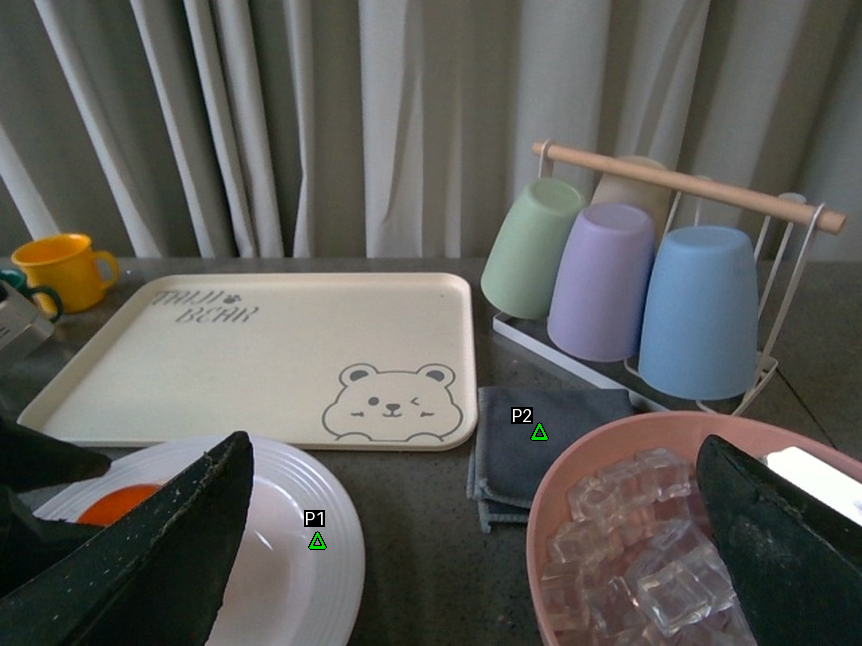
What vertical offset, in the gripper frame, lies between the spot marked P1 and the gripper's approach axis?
7.9 inches down
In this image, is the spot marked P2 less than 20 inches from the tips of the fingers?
yes
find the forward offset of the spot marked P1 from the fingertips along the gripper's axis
approximately 5.5 inches
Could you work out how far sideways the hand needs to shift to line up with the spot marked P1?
3.0 inches left
